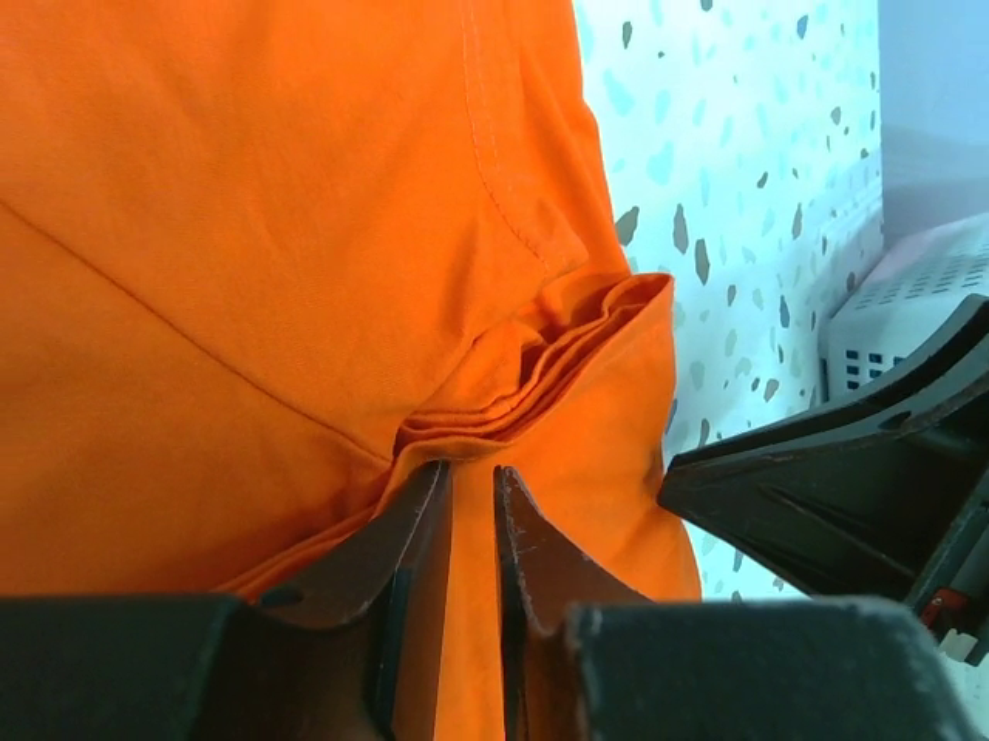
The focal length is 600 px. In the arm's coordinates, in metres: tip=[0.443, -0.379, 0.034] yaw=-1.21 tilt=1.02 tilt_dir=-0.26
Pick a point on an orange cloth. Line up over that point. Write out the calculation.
Orange cloth: at (314, 261)
Spot straight below the gripper: (465, 473)
Error right in the image ≈ -0.038 m
Error up in the image ≈ 0.049 m
Image right, in the arm's axes = (cos(yaw), sin(yaw)) = (cos(-1.21), sin(-1.21)) = (0.353, -0.936)
Image up, in the arm's axes = (-sin(yaw), cos(yaw)) = (0.936, 0.353)
Move = error right × image right + error up × image up = -0.038 × (0.353, -0.936) + 0.049 × (0.936, 0.353) = (0.032, 0.053) m
New position = tip + move = (0.443, -0.379) + (0.032, 0.053) = (0.475, -0.326) m
Distance to move = √(0.032² + 0.053²) = 0.062 m
Lined up before the move (within 0.02 m)? 0.062 ≥ 0.02, so no
